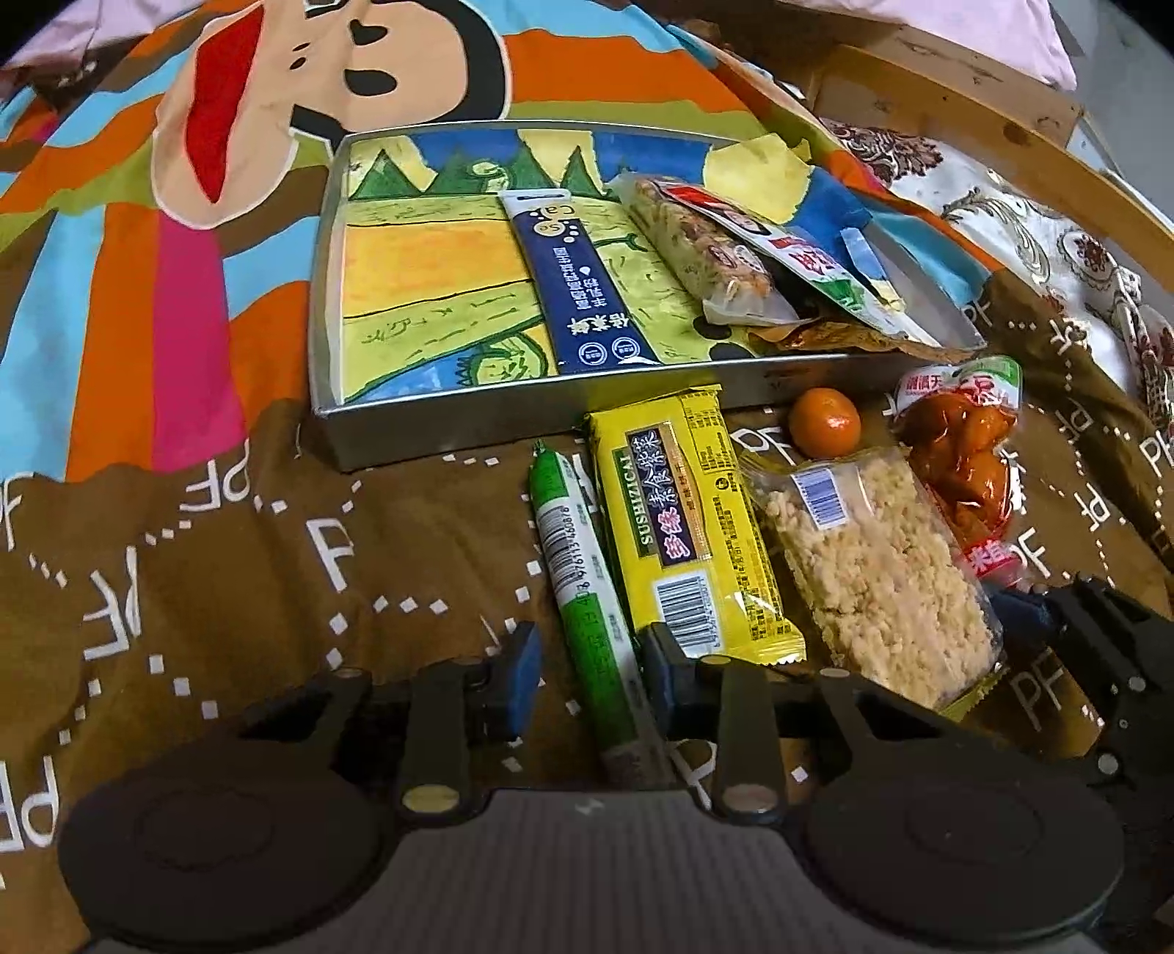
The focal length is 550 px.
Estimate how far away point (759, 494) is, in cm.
18.1
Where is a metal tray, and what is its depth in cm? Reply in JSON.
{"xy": [413, 425], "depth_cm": 17.8}
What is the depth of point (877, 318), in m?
0.253
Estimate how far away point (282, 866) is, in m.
0.041
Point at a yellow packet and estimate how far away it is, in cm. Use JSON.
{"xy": [695, 568], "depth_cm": 16.7}
